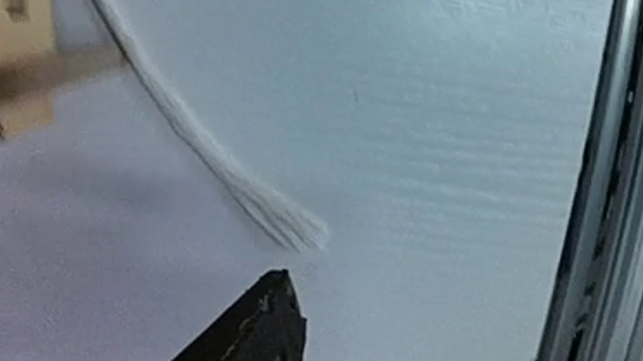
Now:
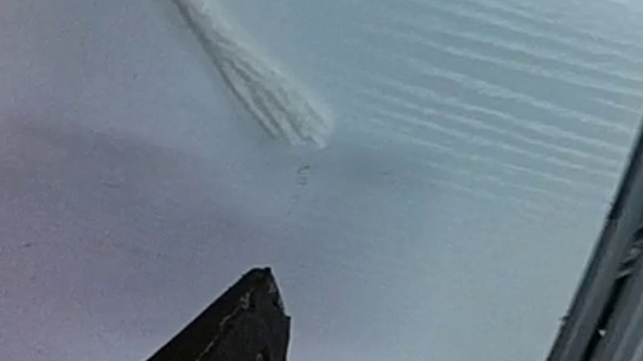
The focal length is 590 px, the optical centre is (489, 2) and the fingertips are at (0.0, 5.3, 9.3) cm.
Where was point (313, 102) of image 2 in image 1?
[312, 216]
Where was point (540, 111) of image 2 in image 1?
[491, 202]
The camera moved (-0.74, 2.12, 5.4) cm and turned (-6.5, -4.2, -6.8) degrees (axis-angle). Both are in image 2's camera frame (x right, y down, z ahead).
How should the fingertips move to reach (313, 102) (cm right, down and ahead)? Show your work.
In image 1: (312, 216)
Lens distortion: too large to triangulate
Depth ≈ 17.5 cm
Right of the camera ≈ -5.4 cm
Down from the camera ≈ 3.1 cm
From the fingertips = (right, down, depth) − fingertips = (-5.4, 3.1, 17.5) − (0.0, 5.3, 9.3) = (-5.4, -2.2, 8.2) cm
Between the fingers? no
